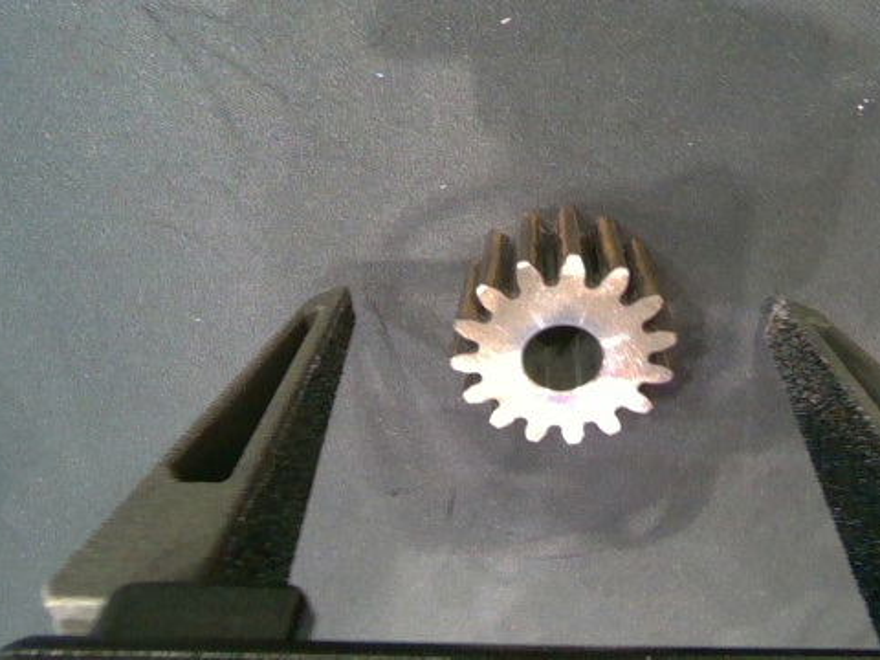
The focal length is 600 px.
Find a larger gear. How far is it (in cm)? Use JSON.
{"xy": [561, 341], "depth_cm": 11.7}
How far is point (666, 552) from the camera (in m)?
0.18
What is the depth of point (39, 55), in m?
0.11
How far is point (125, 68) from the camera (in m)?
0.11
